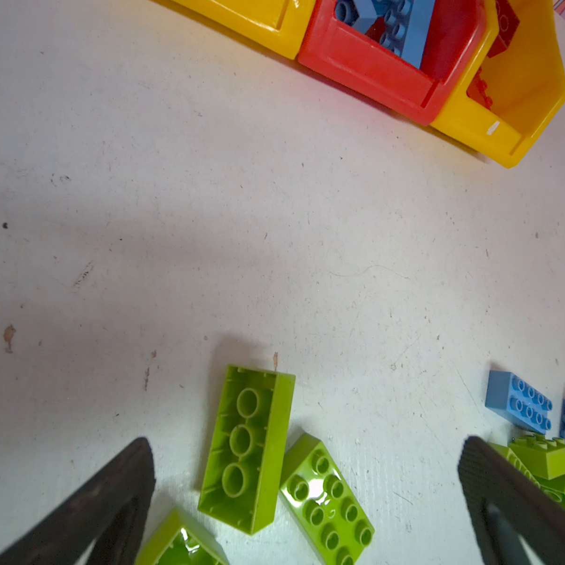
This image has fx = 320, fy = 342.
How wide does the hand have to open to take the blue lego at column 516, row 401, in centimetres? 3.5 cm
